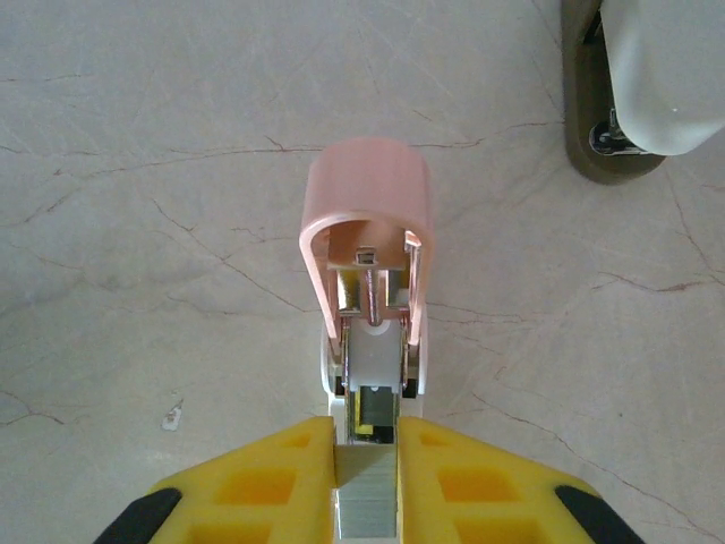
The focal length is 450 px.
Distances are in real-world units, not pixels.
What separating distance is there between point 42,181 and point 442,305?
0.137 m

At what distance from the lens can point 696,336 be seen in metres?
0.130

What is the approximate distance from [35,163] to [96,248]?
0.036m

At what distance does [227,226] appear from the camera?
141 mm

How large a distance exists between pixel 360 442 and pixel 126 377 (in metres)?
0.088

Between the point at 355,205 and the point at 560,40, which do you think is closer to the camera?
the point at 355,205

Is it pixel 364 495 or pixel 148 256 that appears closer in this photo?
pixel 364 495

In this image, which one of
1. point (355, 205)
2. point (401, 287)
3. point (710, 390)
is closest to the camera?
point (355, 205)

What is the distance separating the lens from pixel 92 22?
0.146 metres

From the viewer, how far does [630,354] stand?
131 millimetres

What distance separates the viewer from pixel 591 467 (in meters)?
0.131

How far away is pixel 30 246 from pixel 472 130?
0.487 ft

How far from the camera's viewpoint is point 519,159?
0.135 m

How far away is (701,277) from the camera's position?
0.426 ft

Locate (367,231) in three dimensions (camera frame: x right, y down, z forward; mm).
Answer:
(2, -7, 74)

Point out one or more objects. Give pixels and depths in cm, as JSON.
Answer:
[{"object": "open stapler", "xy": [365, 193], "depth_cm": 6.6}, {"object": "staples", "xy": [365, 504], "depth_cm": 10.0}]

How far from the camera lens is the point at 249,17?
0.142 metres

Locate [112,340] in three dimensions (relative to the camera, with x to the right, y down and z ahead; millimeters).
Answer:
(-79, 22, 144)
